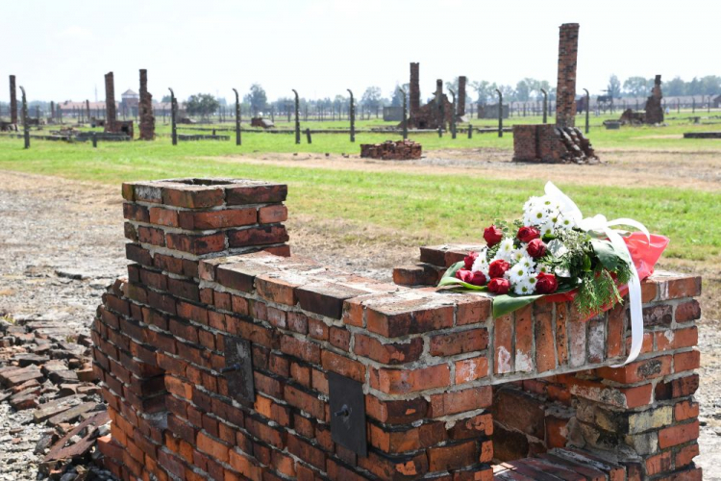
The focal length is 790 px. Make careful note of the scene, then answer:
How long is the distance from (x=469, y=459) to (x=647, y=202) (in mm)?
11718

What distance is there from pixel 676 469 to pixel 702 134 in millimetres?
33725

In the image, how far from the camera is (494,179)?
18438 millimetres

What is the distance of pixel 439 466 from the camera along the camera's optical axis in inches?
97.3

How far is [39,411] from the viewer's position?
16.2 ft

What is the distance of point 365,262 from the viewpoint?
9391 mm

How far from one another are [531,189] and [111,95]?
32220 mm

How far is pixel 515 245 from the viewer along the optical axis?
2.76 m

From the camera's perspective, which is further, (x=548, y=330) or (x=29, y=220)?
(x=29, y=220)

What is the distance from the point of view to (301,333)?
2729mm

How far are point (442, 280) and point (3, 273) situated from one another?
7.91 meters

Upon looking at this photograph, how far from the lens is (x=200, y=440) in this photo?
3.41 m

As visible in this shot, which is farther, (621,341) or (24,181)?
(24,181)

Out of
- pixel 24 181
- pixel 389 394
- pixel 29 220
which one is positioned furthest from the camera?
pixel 24 181

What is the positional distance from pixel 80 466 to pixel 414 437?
252 cm

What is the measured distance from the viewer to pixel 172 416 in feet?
11.8

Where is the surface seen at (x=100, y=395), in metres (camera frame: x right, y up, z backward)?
(-1.71, -1.02, -5.20)

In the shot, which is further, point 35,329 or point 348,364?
point 35,329

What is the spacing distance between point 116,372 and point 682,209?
1049 cm

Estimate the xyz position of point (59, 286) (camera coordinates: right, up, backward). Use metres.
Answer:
(-3.25, -0.49, -8.52)

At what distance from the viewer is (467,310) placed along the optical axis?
2418 mm

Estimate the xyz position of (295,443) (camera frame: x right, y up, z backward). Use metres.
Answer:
(-0.23, -0.73, -2.84)

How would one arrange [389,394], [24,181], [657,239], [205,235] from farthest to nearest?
[24,181]
[205,235]
[657,239]
[389,394]
